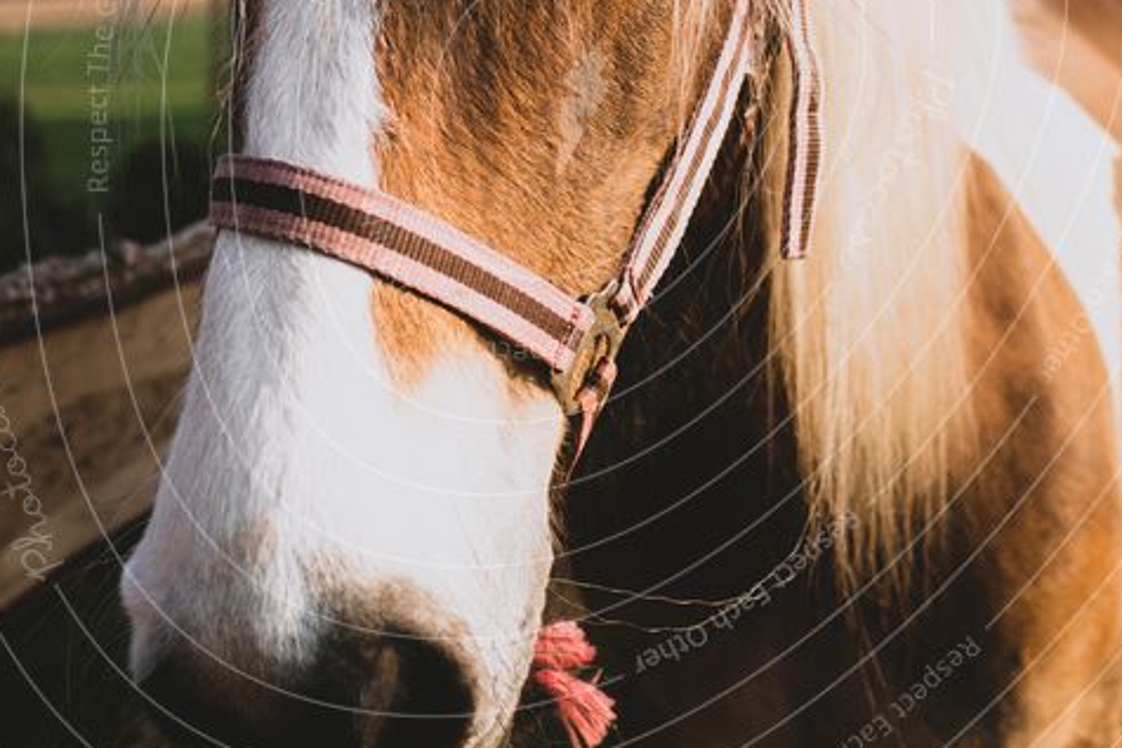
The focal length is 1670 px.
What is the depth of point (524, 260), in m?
0.67
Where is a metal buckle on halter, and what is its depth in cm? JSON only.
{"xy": [590, 350], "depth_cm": 69.7}
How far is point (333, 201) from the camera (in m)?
0.62
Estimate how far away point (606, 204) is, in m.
0.70
